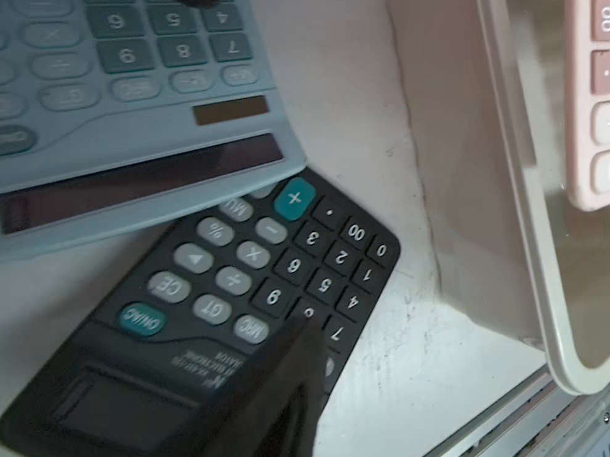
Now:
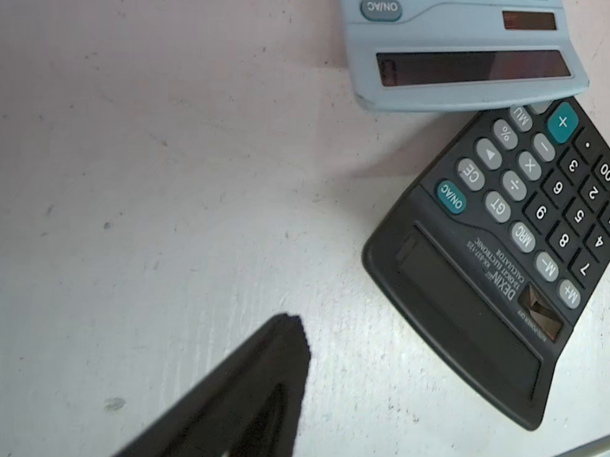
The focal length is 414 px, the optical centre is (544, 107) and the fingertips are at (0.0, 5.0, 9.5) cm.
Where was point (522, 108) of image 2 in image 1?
[236, 199]
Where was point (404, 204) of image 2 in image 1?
[67, 350]
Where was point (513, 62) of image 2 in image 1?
[210, 159]
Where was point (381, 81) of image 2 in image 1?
[2, 228]
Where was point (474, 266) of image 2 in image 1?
[185, 380]
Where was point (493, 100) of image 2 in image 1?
[181, 208]
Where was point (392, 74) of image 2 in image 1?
[22, 214]
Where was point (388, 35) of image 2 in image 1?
[13, 170]
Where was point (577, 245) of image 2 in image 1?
[325, 313]
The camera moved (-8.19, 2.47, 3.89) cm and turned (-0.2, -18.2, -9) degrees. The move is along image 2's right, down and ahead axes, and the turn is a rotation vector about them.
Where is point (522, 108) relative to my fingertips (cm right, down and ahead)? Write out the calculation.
In image 1: (236, 199)
Lens distortion: small
With the camera's turn undone = (236, 199) rotated by (0.2, 18.2, 9) degrees = (397, 151)
Disparity in x = 397 - 522 = -125 px
Pixels from centre = 397 - 544 = -147 px
Depth = (focal length * move right - pixels from centre * move ahead) / disparity = (414 * (-8.19) - (-147) * 3.89) / (-125) = (-3390.66 - (-571.83)) / (-125) = -2818.83 / (-125) = 22.6 cm
Right of the camera = (x - centre x) * depth / focal length = (522 - 544) * 22.6 / 414 = -1.2 cm
Down from the camera = (y - centre y) * depth / focal length = (108 - 107) * 22.6 / 414 = 0.1 cm
From the fingertips = (right, down, depth) - fingertips = (-1.2, 0.1, 22.6) - (0.0, 5.0, 9.5) = (-1.2, -4.9, 13.1) cm
Is that point where the fingertips would close? no
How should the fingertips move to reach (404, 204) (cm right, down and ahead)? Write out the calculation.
In image 1: (67, 350)
Lens distortion: small
With the camera's turn undone = (67, 350) rotated by (0.2, 18.2, 9) degrees = (275, 239)
Disparity in x = 275 - 404 = -129 px
Pixels from centre = 275 - 544 = -269 px
Depth = (focal length * move right - pixels from centre * move ahead) / disparity = (414 * (-8.19) - (-269) * 3.89) / (-129) = (-3390.66 - (-1046.41)) / (-129) = -2344.25 / (-129) = 18.2 cm
Right of the camera ~ -6.1 cm
Down from the camera ~ 4.0 cm
From the fingertips = (right, down, depth) - fingertips = (-6.1, 4.0, 18.2) - (0.0, 5.0, 9.5) = (-6.1, -1.0, 8.7) cm
Is that point where the fingertips would close? no
